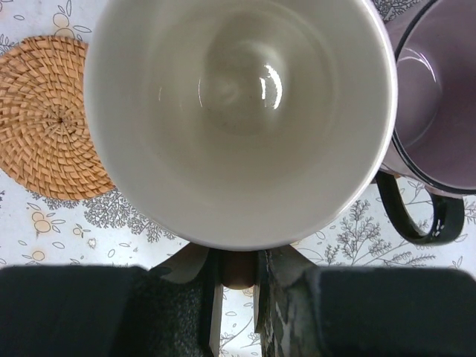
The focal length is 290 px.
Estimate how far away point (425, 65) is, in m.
0.19
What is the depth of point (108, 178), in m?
0.20
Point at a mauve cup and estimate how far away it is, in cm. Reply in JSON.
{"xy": [432, 150], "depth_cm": 18.5}
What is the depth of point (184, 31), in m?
0.09
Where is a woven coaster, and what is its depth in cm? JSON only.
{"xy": [48, 155], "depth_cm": 19.6}
